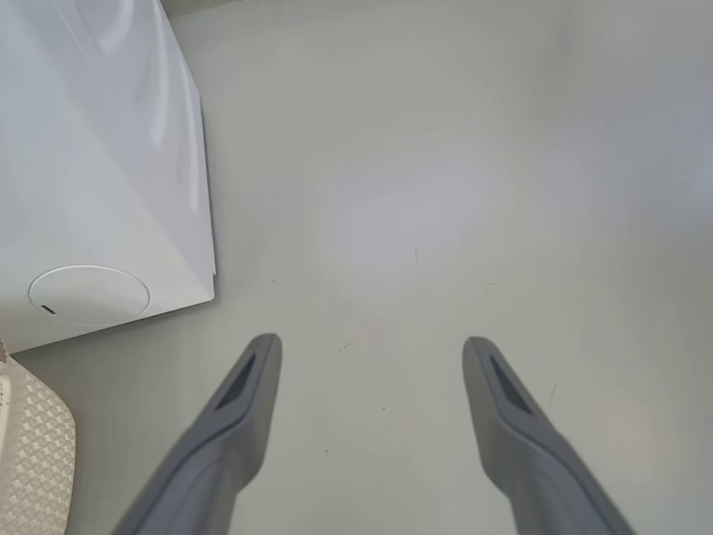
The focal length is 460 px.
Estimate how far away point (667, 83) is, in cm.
64.0
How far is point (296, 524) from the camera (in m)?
0.395
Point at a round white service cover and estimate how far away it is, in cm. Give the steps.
Position in the image: (88, 294)
Endpoints: (35, 280), (144, 309)
Size in the image = √((144 − 35)² + (309 − 280)²) = 113 px
Physical size ≈ 10.5 cm
Distance = focal length × physical size / size in the image = 460 × 10.5 / 113 = 42.7 cm
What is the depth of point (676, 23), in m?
0.715
